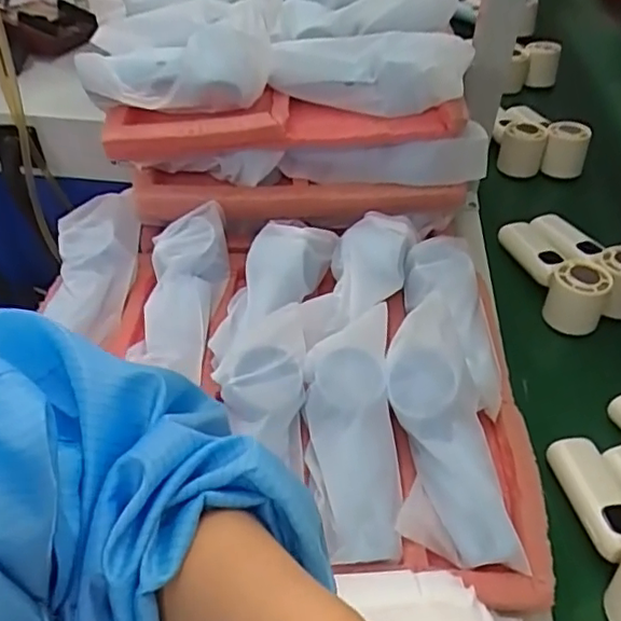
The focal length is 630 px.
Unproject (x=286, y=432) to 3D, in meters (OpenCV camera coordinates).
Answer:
(-0.018, 0.089, 0.456)

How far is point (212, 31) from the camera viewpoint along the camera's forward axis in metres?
0.61

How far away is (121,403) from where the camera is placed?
12.22 inches

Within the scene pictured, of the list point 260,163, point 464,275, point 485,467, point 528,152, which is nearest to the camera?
point 485,467

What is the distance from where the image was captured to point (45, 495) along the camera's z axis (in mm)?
250

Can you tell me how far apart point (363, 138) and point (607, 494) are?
1.200ft

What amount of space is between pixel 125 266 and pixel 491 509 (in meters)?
0.39

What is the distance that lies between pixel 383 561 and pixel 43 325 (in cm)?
26.8

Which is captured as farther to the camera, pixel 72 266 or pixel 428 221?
pixel 428 221

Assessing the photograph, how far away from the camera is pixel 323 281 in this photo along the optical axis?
0.61m

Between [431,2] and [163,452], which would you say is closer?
[163,452]

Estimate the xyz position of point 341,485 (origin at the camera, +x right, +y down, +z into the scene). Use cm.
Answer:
(2.2, 12.3, 43.8)

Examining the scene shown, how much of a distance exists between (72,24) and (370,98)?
2.269ft

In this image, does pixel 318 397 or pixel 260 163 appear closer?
pixel 318 397

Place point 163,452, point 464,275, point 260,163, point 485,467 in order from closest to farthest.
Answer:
point 163,452
point 485,467
point 464,275
point 260,163

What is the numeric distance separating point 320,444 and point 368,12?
1.356 ft

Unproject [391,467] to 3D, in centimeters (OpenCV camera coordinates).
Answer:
(5.7, 11.0, 44.0)

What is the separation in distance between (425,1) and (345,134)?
5.39 inches

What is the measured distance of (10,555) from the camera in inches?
9.71

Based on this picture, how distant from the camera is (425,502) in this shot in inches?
18.09

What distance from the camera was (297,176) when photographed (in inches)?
24.77

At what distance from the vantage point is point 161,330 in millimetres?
553

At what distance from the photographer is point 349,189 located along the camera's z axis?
2.036 feet
